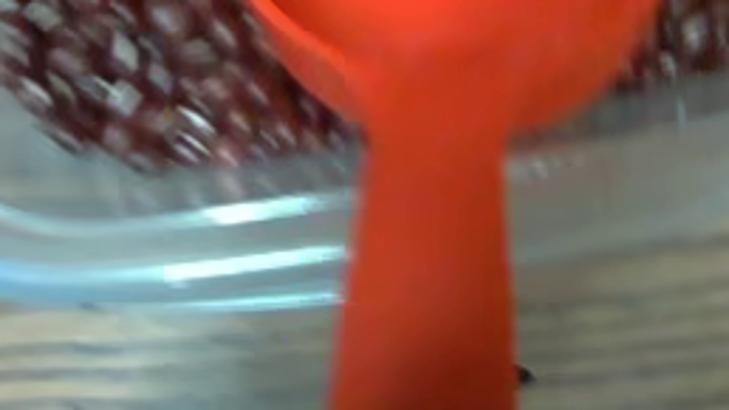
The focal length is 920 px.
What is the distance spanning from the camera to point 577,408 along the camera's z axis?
0.594 ft

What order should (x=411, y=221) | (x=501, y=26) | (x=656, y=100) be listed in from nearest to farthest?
1. (x=411, y=221)
2. (x=501, y=26)
3. (x=656, y=100)

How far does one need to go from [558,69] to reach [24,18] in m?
0.085

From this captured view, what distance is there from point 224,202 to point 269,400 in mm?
40

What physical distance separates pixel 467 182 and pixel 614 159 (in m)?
0.084

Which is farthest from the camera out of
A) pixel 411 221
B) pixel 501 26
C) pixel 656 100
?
pixel 656 100

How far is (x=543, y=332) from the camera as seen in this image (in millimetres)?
180

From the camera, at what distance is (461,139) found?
0.337ft

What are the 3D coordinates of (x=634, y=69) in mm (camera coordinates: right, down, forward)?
(43, -22, 143)

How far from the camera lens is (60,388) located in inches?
7.39

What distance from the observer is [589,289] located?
178mm

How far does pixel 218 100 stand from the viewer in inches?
5.94

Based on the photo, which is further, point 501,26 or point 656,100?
point 656,100

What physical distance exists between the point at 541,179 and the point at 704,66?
44 mm

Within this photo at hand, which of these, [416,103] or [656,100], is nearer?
[416,103]

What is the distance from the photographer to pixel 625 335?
0.587ft

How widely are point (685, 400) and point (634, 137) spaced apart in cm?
5.3

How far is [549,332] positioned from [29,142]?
0.108 meters

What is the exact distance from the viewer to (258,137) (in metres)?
0.153

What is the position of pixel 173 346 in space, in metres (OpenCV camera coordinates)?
(-0.037, 0.028, 0.185)

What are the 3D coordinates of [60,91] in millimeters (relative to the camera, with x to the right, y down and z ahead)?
(-47, -18, 147)

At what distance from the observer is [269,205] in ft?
0.592
